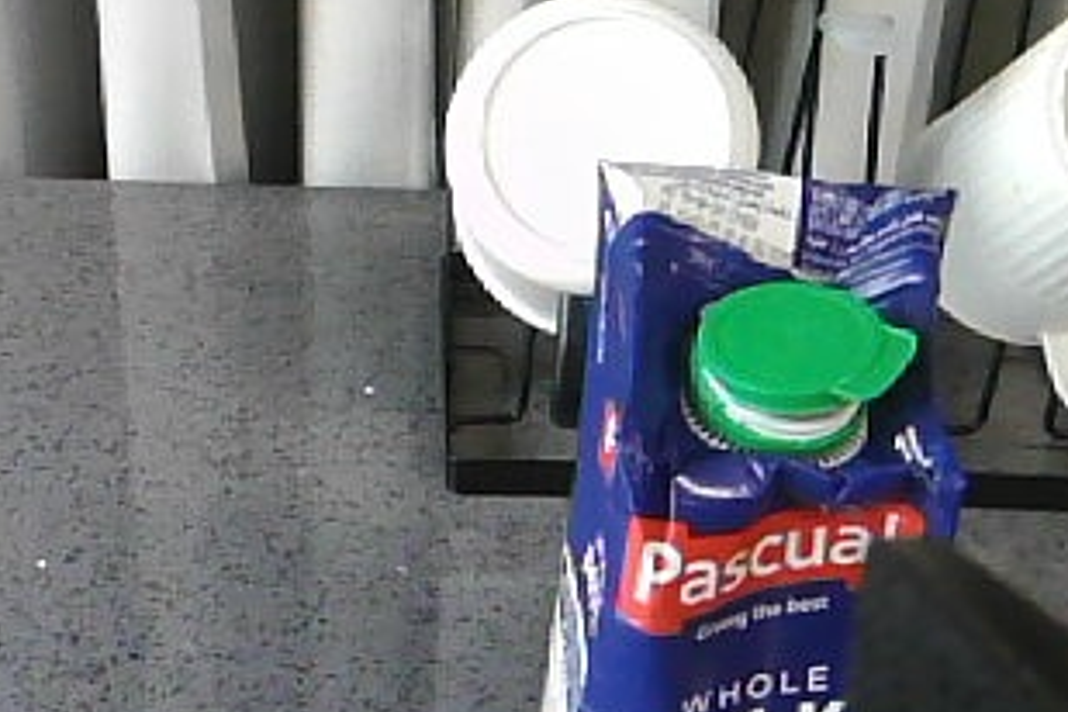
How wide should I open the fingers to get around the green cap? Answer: Approx. 30 mm.
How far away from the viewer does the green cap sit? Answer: Approx. 275 mm.
